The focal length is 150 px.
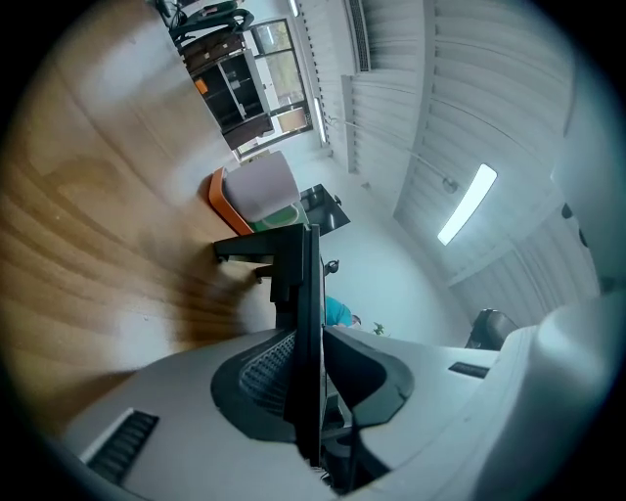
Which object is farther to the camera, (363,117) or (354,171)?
(354,171)

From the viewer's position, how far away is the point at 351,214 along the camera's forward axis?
3.492 m

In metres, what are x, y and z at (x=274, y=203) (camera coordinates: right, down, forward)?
(-0.059, -0.067, 0.215)

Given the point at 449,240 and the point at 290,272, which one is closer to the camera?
the point at 290,272

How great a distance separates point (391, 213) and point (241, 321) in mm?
3751

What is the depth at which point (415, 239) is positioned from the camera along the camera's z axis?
285.1 centimetres

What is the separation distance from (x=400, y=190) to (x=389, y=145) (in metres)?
0.877

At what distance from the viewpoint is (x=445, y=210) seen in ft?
5.959

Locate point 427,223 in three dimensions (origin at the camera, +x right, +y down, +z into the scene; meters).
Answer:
(2.125, -0.438, 2.313)

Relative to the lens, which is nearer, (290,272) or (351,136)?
(290,272)

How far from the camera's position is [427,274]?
2.520 meters

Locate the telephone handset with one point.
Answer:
(332, 266)

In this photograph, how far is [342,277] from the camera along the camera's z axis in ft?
9.282

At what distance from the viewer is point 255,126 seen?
154.8 centimetres

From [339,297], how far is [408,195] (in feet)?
7.832

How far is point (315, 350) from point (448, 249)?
3061 millimetres

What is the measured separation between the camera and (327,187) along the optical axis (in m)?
4.139

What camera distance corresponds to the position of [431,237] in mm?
2344
